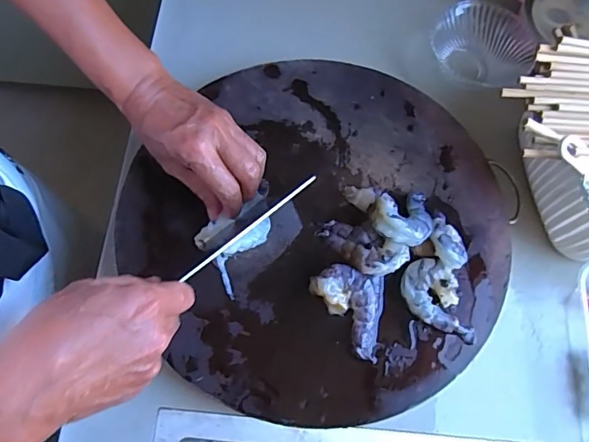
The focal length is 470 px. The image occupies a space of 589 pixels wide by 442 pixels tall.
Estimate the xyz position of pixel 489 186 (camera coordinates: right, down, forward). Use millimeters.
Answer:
(201, -36, 492)

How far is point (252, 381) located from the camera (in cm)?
40.7

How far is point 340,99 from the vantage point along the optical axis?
1.687ft

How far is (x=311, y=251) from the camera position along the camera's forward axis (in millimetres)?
455

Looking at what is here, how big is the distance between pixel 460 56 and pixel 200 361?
480mm

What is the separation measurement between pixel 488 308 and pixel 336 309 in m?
0.144

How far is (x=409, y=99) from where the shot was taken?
51.9 centimetres

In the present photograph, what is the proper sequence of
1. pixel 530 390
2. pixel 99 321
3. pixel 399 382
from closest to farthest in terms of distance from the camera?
pixel 99 321, pixel 399 382, pixel 530 390

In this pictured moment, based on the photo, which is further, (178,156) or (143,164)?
(143,164)

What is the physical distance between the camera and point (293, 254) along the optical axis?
45.6 cm

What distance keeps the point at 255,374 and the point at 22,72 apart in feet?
4.677

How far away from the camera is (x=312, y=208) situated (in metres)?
0.471

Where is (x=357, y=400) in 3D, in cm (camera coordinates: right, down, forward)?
(5.4, 15.5, 40.9)

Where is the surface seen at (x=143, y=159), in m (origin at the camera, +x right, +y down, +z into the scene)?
(-0.155, -0.062, 0.473)

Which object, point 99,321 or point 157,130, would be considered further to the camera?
point 157,130

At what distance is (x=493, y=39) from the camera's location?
0.576 meters

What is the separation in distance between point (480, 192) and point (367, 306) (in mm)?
174

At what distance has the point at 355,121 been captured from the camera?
20.03 inches

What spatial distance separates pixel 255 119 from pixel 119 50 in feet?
0.513

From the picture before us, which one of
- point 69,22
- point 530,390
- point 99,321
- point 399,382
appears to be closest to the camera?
point 99,321

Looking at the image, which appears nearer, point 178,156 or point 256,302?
point 178,156

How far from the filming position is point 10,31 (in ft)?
4.441

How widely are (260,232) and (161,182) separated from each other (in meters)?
0.115
